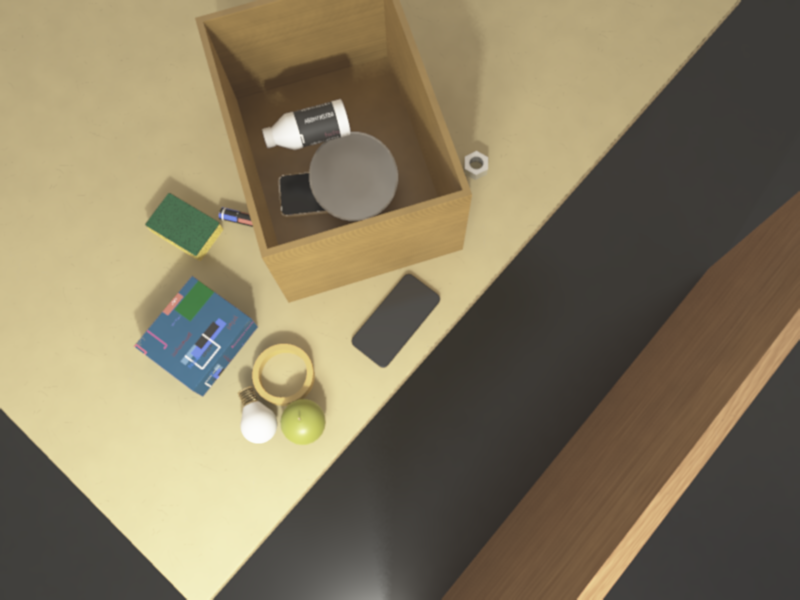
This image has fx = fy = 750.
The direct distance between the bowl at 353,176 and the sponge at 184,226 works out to 0.3 m.
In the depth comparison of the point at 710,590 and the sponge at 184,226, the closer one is the sponge at 184,226.
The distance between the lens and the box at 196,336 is 1.1 m.
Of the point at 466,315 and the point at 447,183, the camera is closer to the point at 447,183.
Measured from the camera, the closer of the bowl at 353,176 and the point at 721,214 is the bowl at 353,176.
